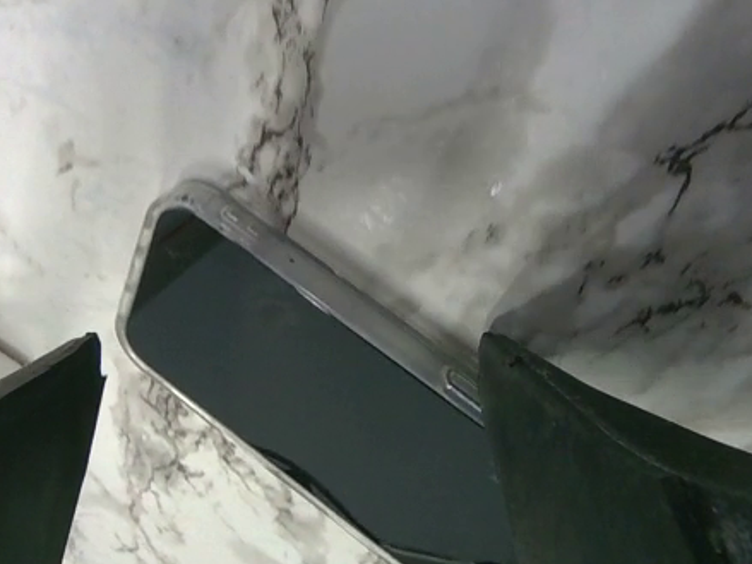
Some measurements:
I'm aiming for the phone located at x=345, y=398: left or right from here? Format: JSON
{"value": "right"}

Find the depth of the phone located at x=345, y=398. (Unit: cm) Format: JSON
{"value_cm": 17.2}

